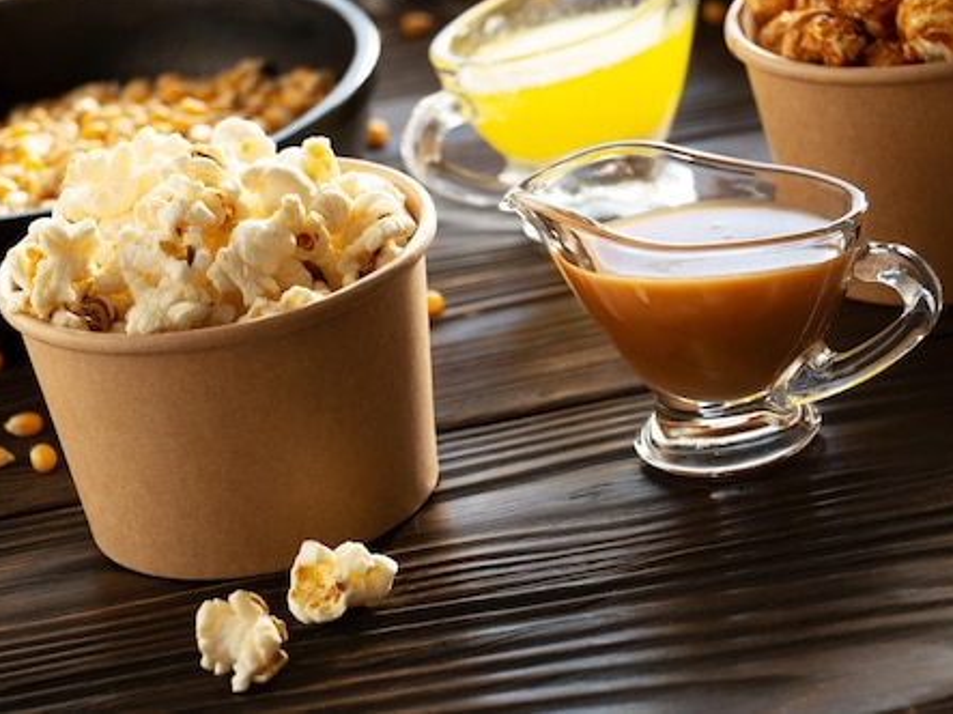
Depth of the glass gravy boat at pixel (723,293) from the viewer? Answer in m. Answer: 0.740m
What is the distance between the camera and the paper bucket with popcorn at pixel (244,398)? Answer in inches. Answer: 28.9in
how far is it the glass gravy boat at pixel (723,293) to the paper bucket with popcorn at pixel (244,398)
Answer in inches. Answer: 4.8in
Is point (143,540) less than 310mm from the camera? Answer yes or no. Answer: no
